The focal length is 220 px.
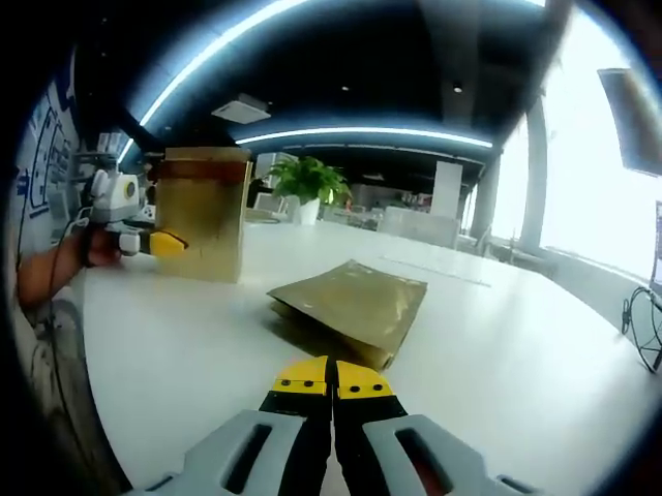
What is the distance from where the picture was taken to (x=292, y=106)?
3271 millimetres

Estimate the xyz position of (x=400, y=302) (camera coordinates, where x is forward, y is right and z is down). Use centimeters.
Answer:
(22.4, 6.4, 5.1)

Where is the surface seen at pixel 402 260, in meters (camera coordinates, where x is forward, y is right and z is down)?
(0.545, 0.158, 0.017)

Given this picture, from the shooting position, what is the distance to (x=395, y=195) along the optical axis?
559.0cm

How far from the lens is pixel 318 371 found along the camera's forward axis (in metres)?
0.090

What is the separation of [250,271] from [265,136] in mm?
5146

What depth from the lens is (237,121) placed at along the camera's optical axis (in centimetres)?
359.4

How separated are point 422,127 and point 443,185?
180.5 cm

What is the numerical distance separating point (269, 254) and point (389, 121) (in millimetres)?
3983

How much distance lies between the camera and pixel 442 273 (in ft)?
1.578

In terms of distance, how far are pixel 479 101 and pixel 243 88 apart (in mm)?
3736

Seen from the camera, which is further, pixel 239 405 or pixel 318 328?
pixel 318 328

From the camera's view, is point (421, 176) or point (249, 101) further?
point (421, 176)

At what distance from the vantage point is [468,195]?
15.344ft

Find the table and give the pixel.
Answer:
(518,383)

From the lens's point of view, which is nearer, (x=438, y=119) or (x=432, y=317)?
(x=432, y=317)

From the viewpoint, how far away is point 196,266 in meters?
0.236

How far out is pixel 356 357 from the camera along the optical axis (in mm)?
158
